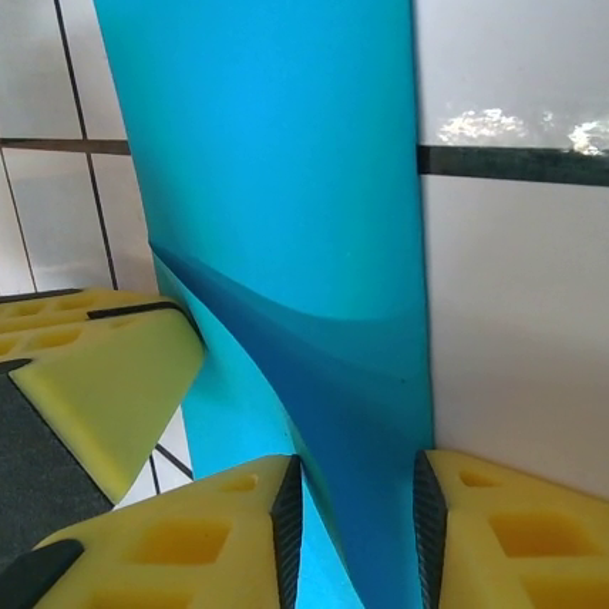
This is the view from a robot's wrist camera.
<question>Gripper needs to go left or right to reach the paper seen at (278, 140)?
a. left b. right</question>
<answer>a</answer>
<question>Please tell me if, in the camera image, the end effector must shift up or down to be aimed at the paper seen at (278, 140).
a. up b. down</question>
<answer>a</answer>
